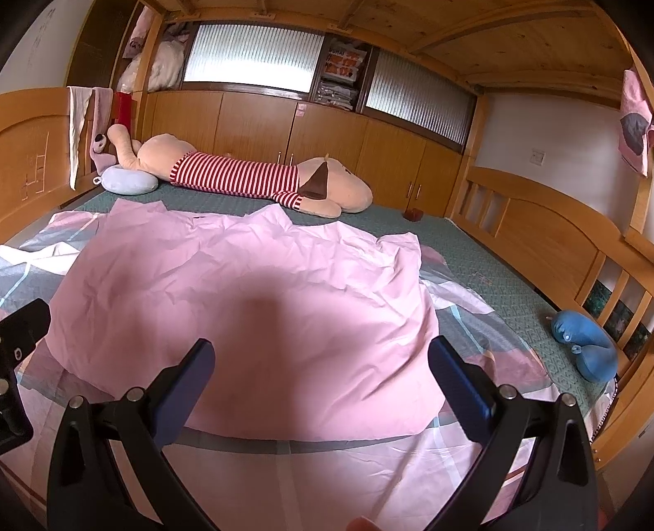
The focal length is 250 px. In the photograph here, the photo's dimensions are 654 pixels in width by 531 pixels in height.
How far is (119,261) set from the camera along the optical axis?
0.21 meters

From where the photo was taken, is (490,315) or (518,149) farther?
(518,149)

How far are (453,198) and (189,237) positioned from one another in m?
1.57

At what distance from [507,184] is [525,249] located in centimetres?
37.9

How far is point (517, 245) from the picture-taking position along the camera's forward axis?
978 millimetres

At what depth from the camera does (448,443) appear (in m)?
0.23

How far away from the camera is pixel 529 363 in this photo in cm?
38.4

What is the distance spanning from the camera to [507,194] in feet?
3.44

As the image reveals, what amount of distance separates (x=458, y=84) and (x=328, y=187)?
3.729ft

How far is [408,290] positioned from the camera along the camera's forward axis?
242 mm

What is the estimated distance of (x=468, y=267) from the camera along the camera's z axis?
809mm

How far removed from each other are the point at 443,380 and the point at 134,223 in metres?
0.37

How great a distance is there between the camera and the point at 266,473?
0.547ft

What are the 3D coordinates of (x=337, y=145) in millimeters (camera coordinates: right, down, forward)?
(53, -609, 1183)

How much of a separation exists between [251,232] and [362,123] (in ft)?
3.78

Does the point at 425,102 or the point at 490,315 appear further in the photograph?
the point at 425,102

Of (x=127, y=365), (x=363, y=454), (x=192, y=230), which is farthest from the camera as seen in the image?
(x=192, y=230)

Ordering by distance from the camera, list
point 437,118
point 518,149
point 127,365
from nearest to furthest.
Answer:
point 127,365 < point 518,149 < point 437,118

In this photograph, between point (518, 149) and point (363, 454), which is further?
point (518, 149)

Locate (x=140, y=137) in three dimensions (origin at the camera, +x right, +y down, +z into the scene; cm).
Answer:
(-97.3, -67.2, 92.5)

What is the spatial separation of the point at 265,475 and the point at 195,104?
1392 millimetres

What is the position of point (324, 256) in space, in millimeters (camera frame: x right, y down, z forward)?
(-3, -9, 257)

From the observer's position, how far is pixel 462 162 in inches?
52.55
